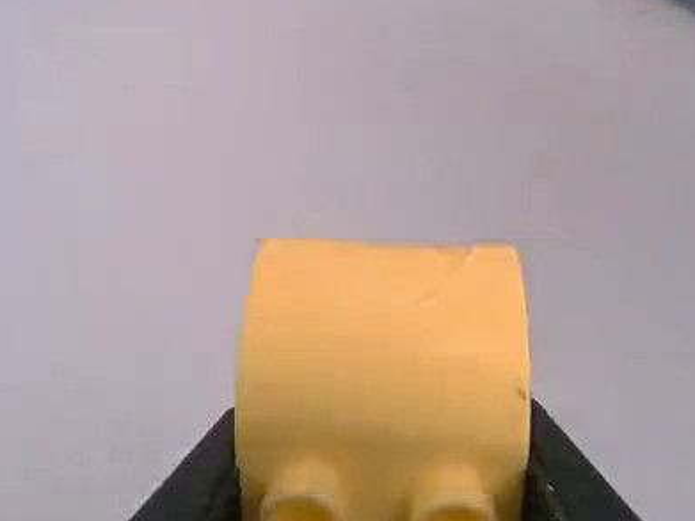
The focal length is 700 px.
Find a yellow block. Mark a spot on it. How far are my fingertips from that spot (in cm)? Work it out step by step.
Where the fingertips would meet: pixel (381, 440), depth ~ 9.5 cm
Yellow block: pixel (384, 384), depth ~ 7.6 cm
Ahead = object depth - fingertip depth = 7.6 - 9.5 = -1.9 cm
Right of the fingertips ~ 0.0 cm
Down from the fingertips ~ -1.3 cm
Straight-line distance = sqrt(ahead**2 + right**2 + down**2) = sqrt((-1.9)**2 + 0.0**2 + (-1.3)**2) = 2.3 cm
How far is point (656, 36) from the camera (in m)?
0.435
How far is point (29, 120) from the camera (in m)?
0.335
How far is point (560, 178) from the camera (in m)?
0.371
